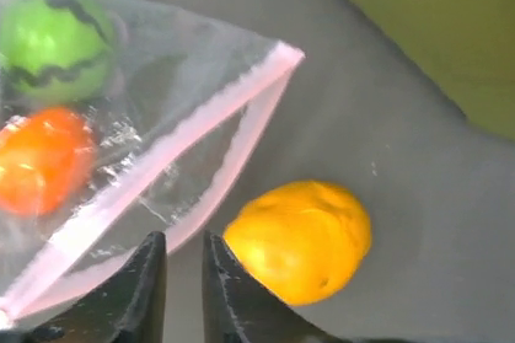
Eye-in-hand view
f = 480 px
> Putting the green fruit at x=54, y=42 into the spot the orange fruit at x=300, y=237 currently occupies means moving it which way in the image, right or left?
Right.
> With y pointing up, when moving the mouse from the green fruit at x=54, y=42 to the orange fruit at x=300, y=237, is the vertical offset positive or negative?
Negative.
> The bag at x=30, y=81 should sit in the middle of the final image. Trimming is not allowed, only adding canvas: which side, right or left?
Left.
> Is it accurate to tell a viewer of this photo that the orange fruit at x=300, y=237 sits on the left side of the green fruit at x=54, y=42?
No.
